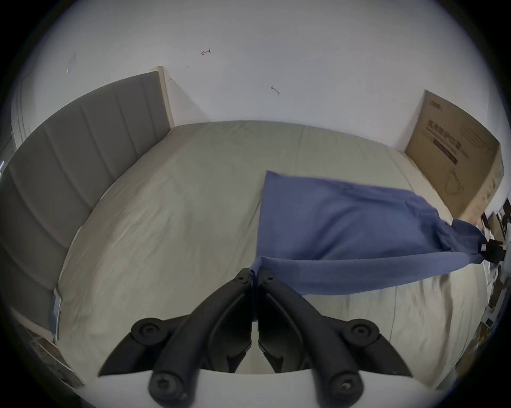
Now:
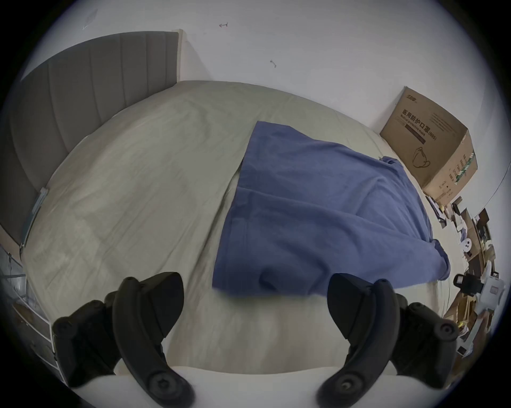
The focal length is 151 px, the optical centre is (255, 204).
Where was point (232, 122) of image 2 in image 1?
[228, 232]
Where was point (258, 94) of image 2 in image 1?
[262, 142]
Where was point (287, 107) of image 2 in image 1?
[302, 160]
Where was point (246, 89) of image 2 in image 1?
[247, 134]
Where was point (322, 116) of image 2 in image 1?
[346, 160]
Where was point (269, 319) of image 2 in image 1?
out of view
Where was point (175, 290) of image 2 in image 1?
on the gripper
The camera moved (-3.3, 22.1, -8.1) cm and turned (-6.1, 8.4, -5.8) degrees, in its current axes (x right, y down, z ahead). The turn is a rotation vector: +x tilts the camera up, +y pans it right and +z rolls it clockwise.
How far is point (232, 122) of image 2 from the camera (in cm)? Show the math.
Same point in image 1: (228, 232)
Lens distortion: too large to triangulate
Depth by eye ≈ 34.0 cm
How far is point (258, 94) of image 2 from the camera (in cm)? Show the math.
Same point in image 1: (262, 142)
Lens distortion: too large to triangulate
Depth by eye ≈ 56.8 cm
